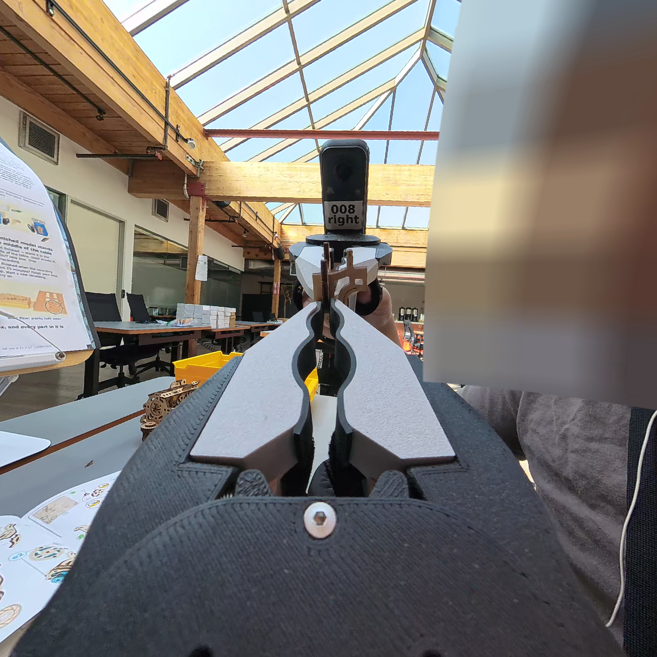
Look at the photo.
Point column 14, row 558: more than 2 feet from the lens or not?
Answer: No.
Point column 18, row 385: more than 6 feet from the lens or not?
Answer: Yes.
Point column 432, row 410: more than 0.1 feet from the lens or not?
Answer: Yes.
Point column 14, row 412: more than 4 feet from the lens or not?
Answer: Yes.
Point column 629, row 551: more than 0.3 feet from the lens or not?
Answer: Yes.
Point column 422, row 22: more than 7.7 feet from the lens or not?
Answer: Yes.
camera to point column 149, row 175 distance pls
Give it in feet.
Answer: Maybe 15.7 feet.
